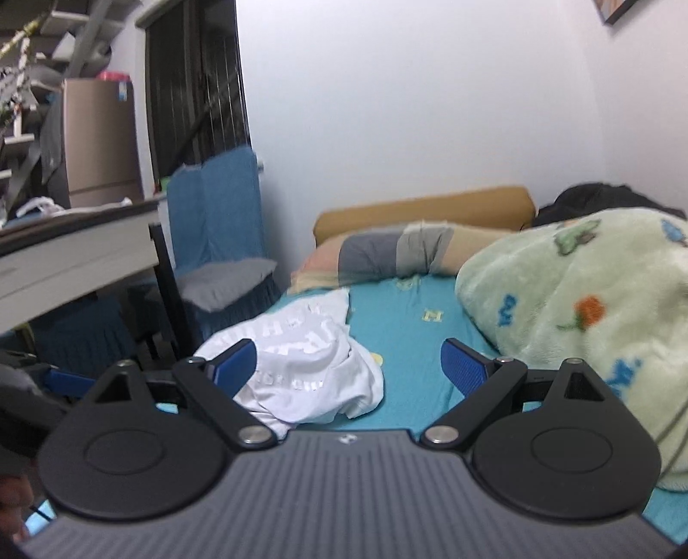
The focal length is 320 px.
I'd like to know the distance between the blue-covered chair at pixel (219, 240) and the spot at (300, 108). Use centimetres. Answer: 69.1 centimetres.
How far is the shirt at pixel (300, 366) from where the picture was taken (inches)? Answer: 15.9 inches.
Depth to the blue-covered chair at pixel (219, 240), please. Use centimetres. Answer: 135.4 centimetres.
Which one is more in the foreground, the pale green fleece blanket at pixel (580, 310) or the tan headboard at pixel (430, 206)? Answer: The pale green fleece blanket.
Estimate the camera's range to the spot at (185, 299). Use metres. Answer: 0.937 metres.
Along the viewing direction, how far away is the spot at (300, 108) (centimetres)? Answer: 126.5 centimetres.
